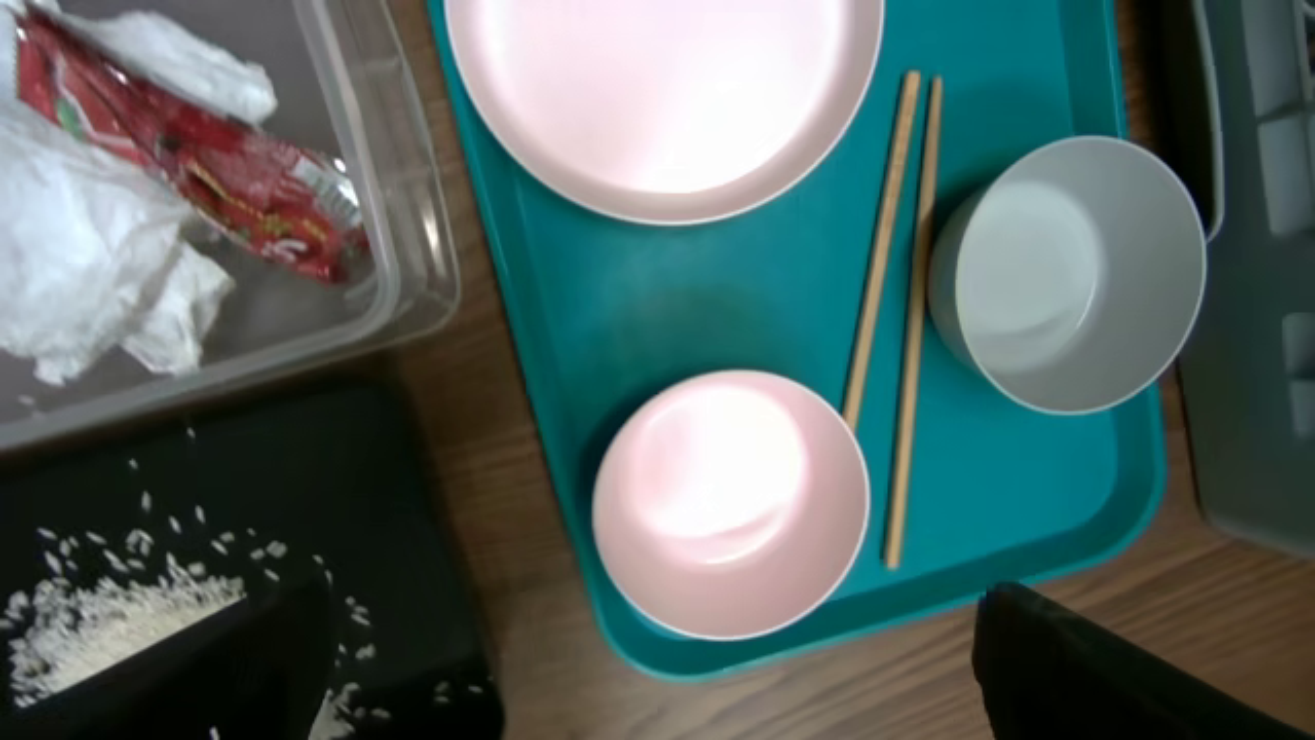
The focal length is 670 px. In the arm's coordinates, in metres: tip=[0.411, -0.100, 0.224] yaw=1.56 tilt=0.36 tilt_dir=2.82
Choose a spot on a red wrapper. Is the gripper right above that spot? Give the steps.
Red wrapper: at (268, 188)
Spot straight below the gripper: (602, 389)
Error right in the picture ~ -0.135 m
Error up in the picture ~ 0.086 m
Picture right, in the arm's axes = (cos(yaw), sin(yaw)) = (cos(1.56), sin(1.56)) = (0.011, 1.000)
Picture up, in the arm's axes = (-sin(yaw), cos(yaw)) = (-1.000, 0.011)
Move = error right * picture right + error up * picture up = -0.135 * (0.011, 1.000) + 0.086 * (-1.000, 0.011) = (-0.087, -0.134) m
New position = tip + move = (0.411, -0.100) + (-0.087, -0.134) = (0.324, -0.234) m
Distance to move = sqrt((-0.087)**2 + (-0.134)**2) = 0.160 m
Lined up (within 0.02 m)? 0.160 >= 0.02, so no
